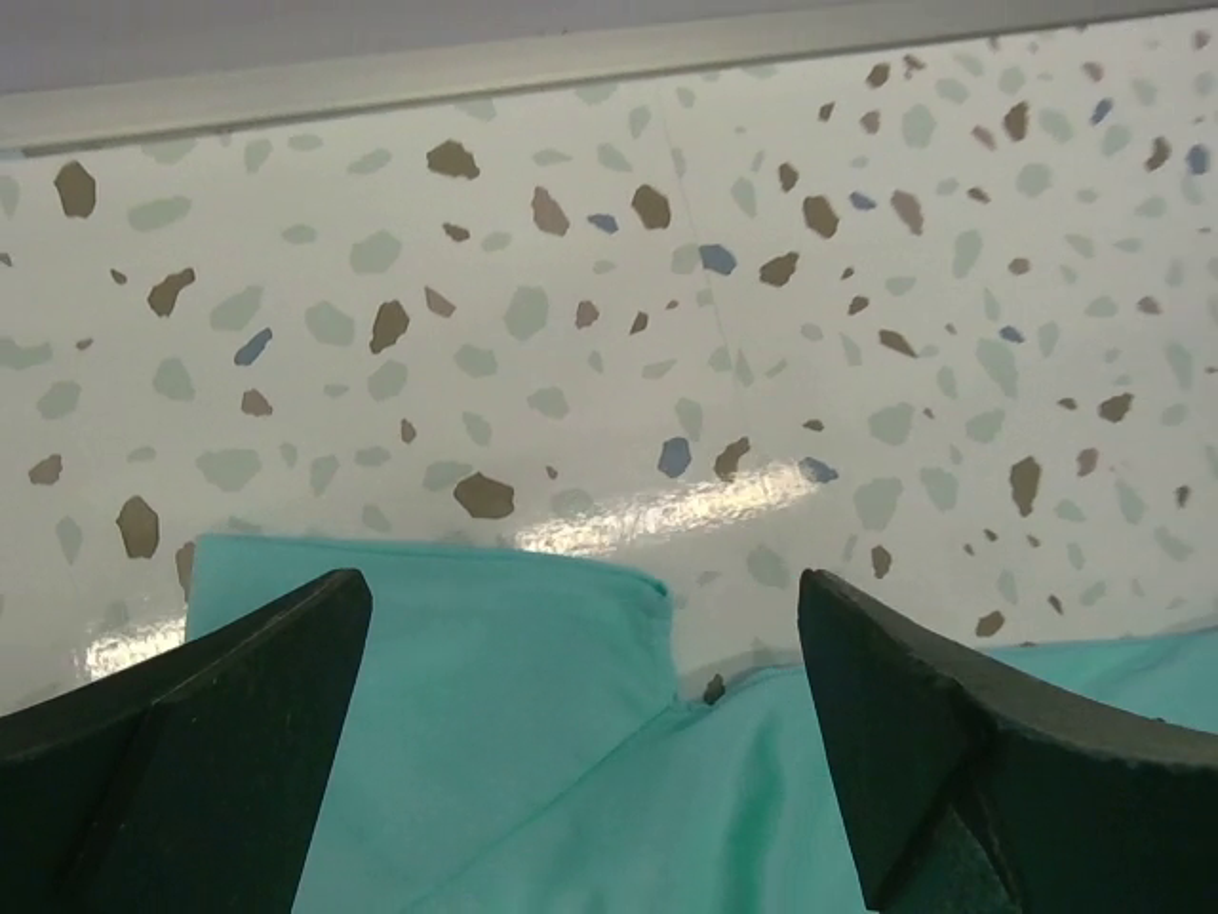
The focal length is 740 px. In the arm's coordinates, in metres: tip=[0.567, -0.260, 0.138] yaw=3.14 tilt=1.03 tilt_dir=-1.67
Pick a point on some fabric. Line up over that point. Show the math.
Fabric: pixel (526, 770)
Where the gripper would land: (542, 593)
Offset right in the image: about -0.005 m
Offset up in the image: about -0.059 m
Image right, in the arm's axes = (cos(yaw), sin(yaw)) = (cos(3.14), sin(3.14)) = (-1.000, 0.002)
Image up, in the arm's axes = (-sin(yaw), cos(yaw)) = (-0.002, -1.000)
Move = offset right * image right + offset up * image up = -0.005 * (-1.000, 0.002) + (-0.059) * (-0.002, -1.000) = (0.005, 0.059) m
New position = tip + move = (0.567, -0.260) + (0.005, 0.059) = (0.572, -0.201) m
Length of the move = sqrt(0.005^2 + 0.059^2) = 0.059 m
Lined up before moving (within 0.02 m)? 0.059 >= 0.02, so no
